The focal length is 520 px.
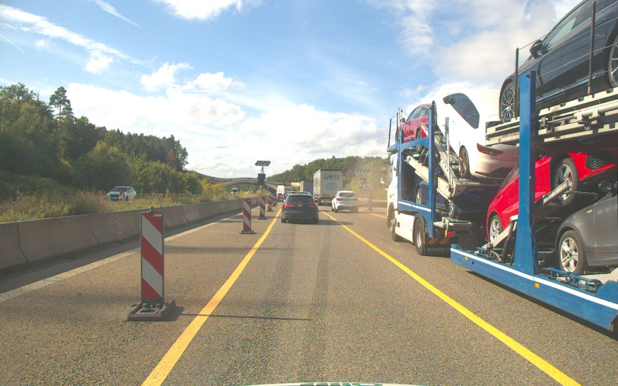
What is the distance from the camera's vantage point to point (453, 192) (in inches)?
446

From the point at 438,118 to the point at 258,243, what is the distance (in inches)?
247

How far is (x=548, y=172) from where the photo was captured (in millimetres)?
6716

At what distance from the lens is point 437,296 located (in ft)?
25.4

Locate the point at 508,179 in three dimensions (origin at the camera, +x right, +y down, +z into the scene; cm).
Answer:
(400, -20, 1072)

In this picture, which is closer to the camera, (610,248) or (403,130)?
(610,248)

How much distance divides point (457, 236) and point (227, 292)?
6.41 metres

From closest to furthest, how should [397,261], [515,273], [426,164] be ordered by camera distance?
[515,273] → [397,261] → [426,164]

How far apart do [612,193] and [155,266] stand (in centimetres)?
568

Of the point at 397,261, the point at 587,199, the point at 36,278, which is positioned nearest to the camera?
the point at 587,199

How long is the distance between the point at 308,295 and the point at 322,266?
3053 millimetres

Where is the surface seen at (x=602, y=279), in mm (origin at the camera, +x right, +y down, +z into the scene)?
(3264, 966, 5885)

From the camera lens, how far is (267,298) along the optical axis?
7411 millimetres

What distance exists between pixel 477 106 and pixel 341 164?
4851 centimetres

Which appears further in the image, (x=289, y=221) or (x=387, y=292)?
(x=289, y=221)

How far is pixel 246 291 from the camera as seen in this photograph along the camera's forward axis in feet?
26.0

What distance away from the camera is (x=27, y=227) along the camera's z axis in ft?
33.7

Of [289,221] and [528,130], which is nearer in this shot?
[528,130]

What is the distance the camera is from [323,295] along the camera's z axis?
7.68 meters

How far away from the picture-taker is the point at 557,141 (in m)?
7.12

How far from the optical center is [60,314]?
619 cm

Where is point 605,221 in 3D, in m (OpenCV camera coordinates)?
(3.35, 0.35, 5.98)

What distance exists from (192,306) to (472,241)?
757 cm
